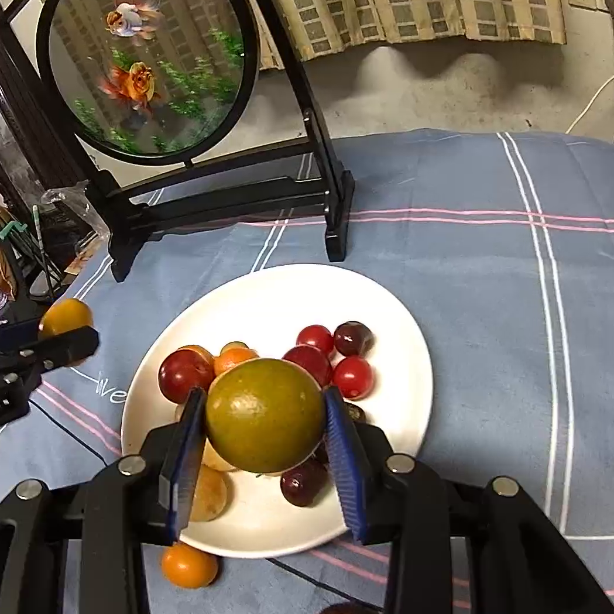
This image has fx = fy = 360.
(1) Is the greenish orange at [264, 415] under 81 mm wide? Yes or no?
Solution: Yes.
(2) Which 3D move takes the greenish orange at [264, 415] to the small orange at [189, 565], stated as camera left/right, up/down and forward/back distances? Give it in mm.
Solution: Left 51 mm, down 142 mm, forward 92 mm.
